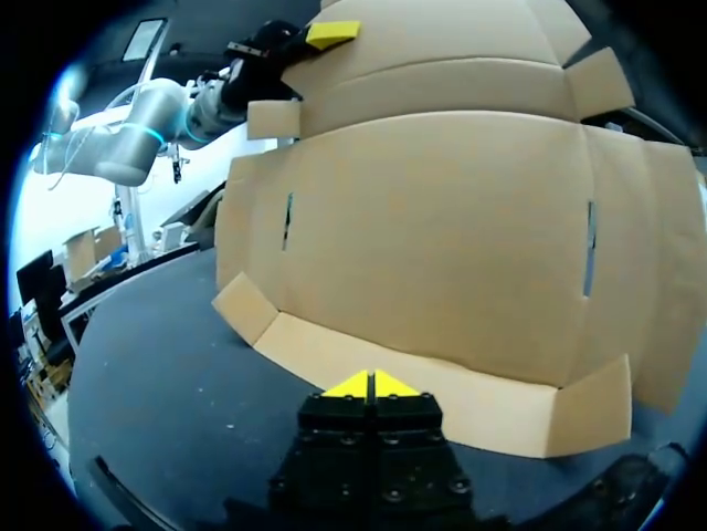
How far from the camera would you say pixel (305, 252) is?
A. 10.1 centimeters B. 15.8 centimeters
B. 15.8 centimeters
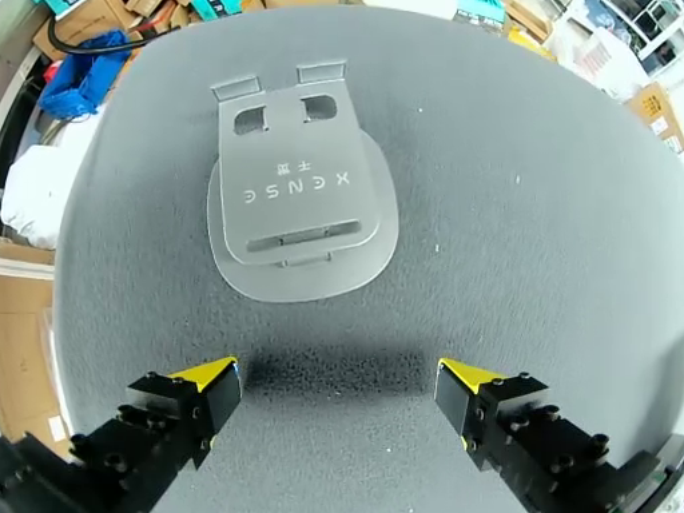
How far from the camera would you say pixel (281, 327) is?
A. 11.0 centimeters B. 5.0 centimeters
A. 11.0 centimeters
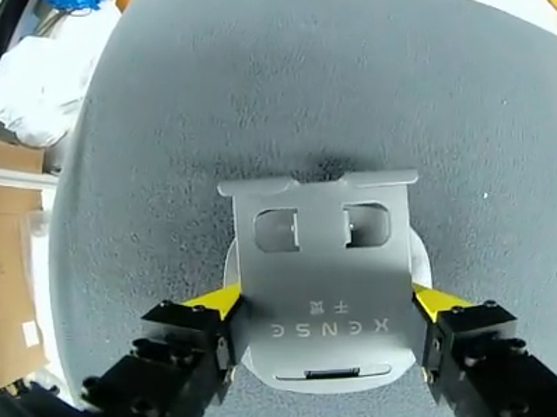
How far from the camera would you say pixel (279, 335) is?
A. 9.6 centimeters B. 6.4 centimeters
A. 9.6 centimeters
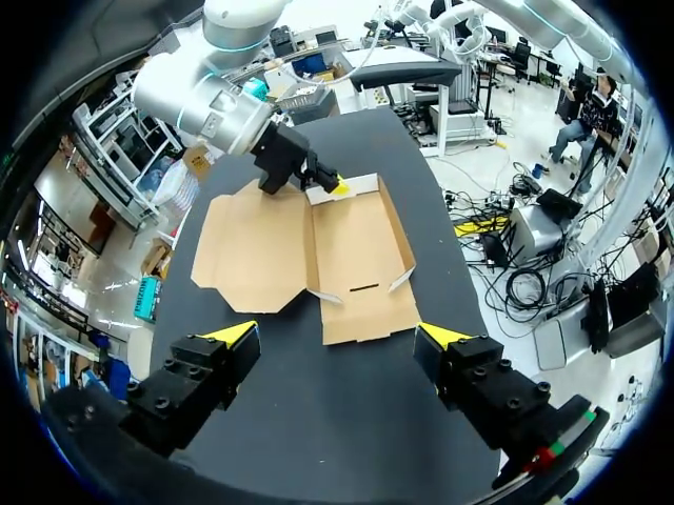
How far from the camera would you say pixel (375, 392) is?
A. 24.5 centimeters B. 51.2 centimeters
A. 24.5 centimeters
